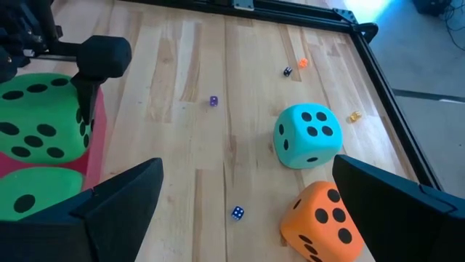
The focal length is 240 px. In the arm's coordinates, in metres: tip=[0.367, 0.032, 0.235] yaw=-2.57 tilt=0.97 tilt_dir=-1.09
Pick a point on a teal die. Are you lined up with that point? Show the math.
Teal die: at (307, 127)
Where the gripper would land if it went straight down: (215, 249)
Gap right in the image ≈ 0.122 m
Gap up in the image ≈ 0.151 m
Image right, in the arm's axes = (cos(yaw), sin(yaw)) = (cos(-2.57), sin(-2.57)) = (-0.841, -0.541)
Image up, in the arm's axes = (-sin(yaw), cos(yaw)) = (0.541, -0.841)
Move = gap right · image right + gap up · image up = 0.122 · (-0.841, -0.541) + 0.151 · (0.541, -0.841) = (-0.021, -0.193) m
Target = tip + move = (0.367, 0.032) + (-0.021, -0.193) = (0.346, -0.161) m
Distance to move = √((-0.021)² + (-0.193)²) = 0.194 m
Lined up (within 0.02 m)? 0.194 ≥ 0.02, so no
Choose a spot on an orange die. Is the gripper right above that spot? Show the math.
Orange die: at (318, 229)
Where the gripper would land if it went straight down: (215, 249)
Gap right in the image ≈ 0.111 m
Gap up in the image ≈ 0.012 m
Image right, in the arm's axes = (cos(yaw), sin(yaw)) = (cos(-2.57), sin(-2.57)) = (-0.841, -0.541)
Image up, in the arm's axes = (-sin(yaw), cos(yaw)) = (0.541, -0.841)
Move = gap right · image right + gap up · image up = 0.111 · (-0.841, -0.541) + 0.012 · (0.541, -0.841) = (-0.087, -0.070) m
Target = tip + move = (0.367, 0.032) + (-0.087, -0.070) = (0.280, -0.038) m
Distance to move = √((-0.087)² + (-0.070)²) = 0.112 m
Lined up (within 0.02 m)? 0.112 ≥ 0.02, so no
